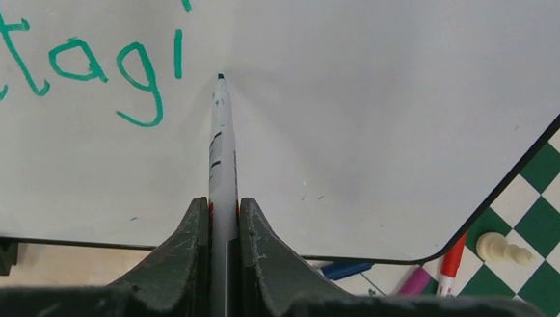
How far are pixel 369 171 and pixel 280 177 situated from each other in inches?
2.00

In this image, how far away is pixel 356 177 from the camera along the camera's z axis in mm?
246

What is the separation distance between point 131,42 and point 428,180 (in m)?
0.180

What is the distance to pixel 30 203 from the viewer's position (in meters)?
0.251

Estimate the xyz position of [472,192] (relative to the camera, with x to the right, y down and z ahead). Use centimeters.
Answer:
(11.5, 2.0, 26.1)

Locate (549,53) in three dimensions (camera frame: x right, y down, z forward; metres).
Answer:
(0.115, -0.045, 0.188)

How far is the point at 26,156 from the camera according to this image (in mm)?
218

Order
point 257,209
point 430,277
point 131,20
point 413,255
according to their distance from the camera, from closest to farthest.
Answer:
1. point 257,209
2. point 131,20
3. point 413,255
4. point 430,277

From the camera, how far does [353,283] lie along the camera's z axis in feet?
1.100

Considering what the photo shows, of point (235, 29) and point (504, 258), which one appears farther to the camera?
point (504, 258)

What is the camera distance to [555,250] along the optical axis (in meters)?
0.362

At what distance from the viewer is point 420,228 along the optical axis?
29.0 cm

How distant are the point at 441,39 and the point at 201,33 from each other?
0.328ft

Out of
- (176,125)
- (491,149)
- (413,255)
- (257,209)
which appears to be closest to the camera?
(257,209)

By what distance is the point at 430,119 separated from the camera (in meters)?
0.213

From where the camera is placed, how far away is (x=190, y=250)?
0.090m

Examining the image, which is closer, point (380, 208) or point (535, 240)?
point (380, 208)

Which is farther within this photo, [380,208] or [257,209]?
[380,208]

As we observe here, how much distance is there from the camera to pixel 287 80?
19.0 cm

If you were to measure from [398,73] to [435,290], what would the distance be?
221 mm

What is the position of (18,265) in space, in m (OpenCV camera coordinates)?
(-0.196, 0.081, 0.295)

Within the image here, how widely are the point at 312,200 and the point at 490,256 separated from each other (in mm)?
173

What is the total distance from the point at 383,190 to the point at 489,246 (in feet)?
0.465
